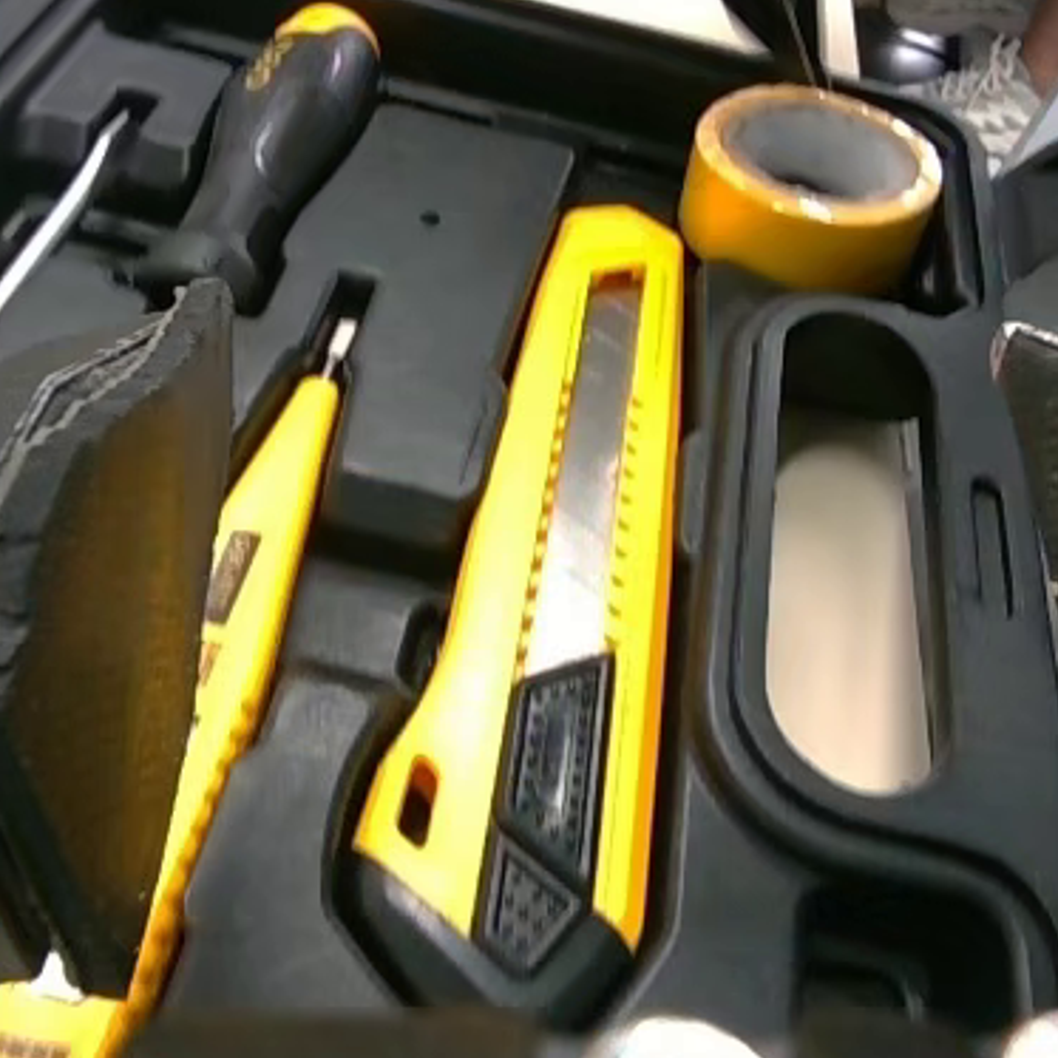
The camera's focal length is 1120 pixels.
For the yellow roll at (809, 191), the width is 46 mm.
The yellow roll at (809, 191) has a depth from the camera of 223 mm.
